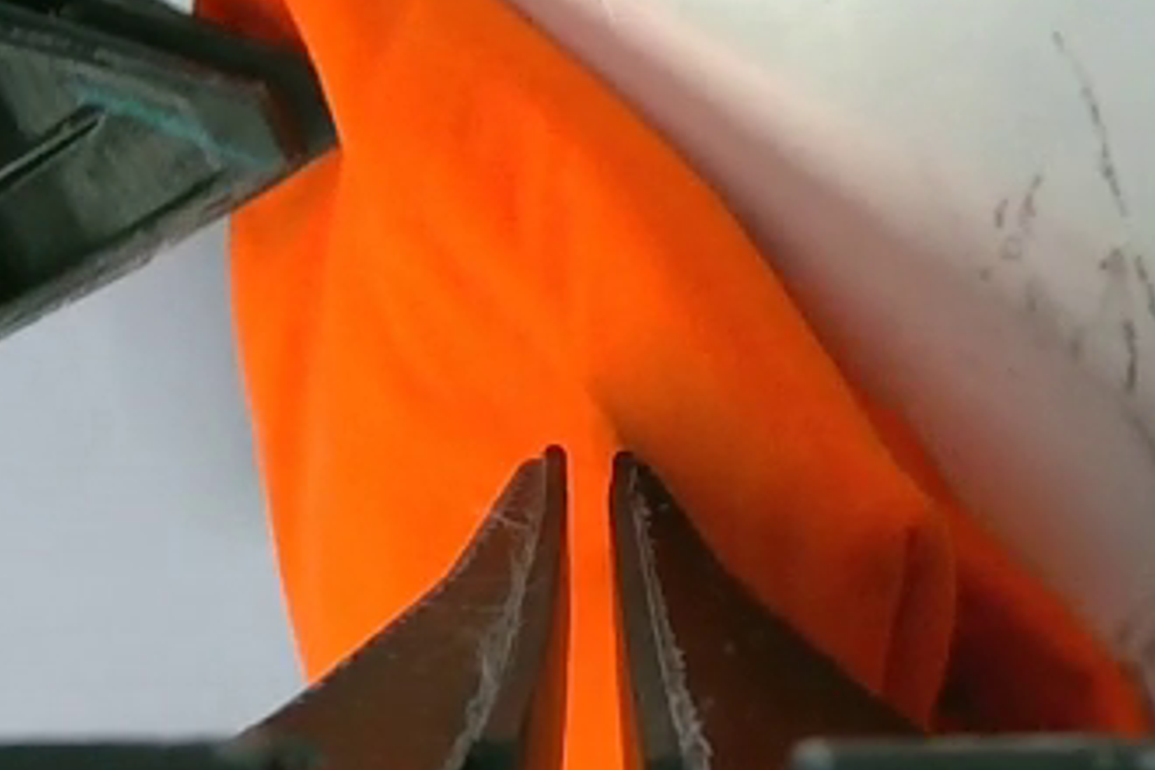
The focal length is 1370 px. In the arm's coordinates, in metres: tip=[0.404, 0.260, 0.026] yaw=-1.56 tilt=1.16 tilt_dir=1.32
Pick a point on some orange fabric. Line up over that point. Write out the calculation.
Orange fabric: at (502, 278)
Spot straight below the gripper: (598, 489)
Error right in the picture ≈ -0.026 m
Error up in the picture ≈ 0.011 m
Picture right, in the arm's axes = (cos(yaw), sin(yaw)) = (cos(-1.56), sin(-1.56)) = (0.011, -1.000)
Picture up, in the arm's axes = (-sin(yaw), cos(yaw)) = (1.000, 0.011)
Move = error right × picture right + error up × picture up = -0.026 × (0.011, -1.000) + 0.011 × (1.000, 0.011) = (0.011, 0.026) m
Goal = tip + move = (0.404, 0.260) + (0.011, 0.026) = (0.415, 0.286) m
Length of the move = √(0.011² + 0.026²) = 0.028 m
Already lined up (within 0.02 m)? 0.028 ≥ 0.02, so no
